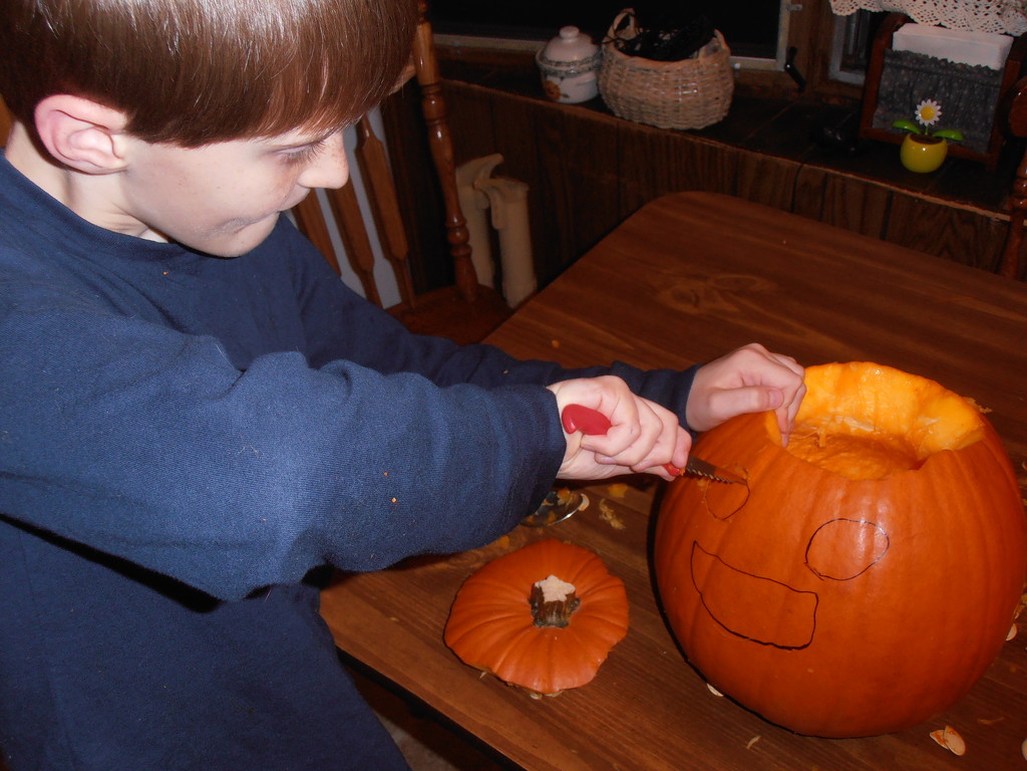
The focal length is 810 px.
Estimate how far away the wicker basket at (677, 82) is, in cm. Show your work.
Endpoints: (598, 71), (733, 71)
Real size ~ 27.1 cm
Size in pixels = 733 - 598 = 135 px
Distance from the camera = focal length * real size / size in pixels = 810 * 27.1 / 135 = 162.6 cm
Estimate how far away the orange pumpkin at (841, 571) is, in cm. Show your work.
Endpoints: (653, 548), (1026, 548)
Real size ~ 26.7 cm
Size in pixels = 1026 - 653 = 373 px
Distance from the camera = focal length * real size / size in pixels = 810 * 26.7 / 373 = 58.0 cm
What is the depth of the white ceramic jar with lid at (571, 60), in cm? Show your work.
Endpoints: (567, 25), (567, 104)
Real size ~ 17.3 cm
Size in pixels = 104 - 25 = 79 px
Distance from the camera = focal length * real size / size in pixels = 810 * 17.3 / 79 = 177.4 cm
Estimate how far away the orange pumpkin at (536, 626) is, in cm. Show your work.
Endpoints: (445, 624), (628, 623)
Real size ~ 15.1 cm
Size in pixels = sqrt((628 - 445)**2 + (624 - 623)**2) = 183 px
Distance from the camera = focal length * real size / size in pixels = 810 * 15.1 / 183 = 66.8 cm
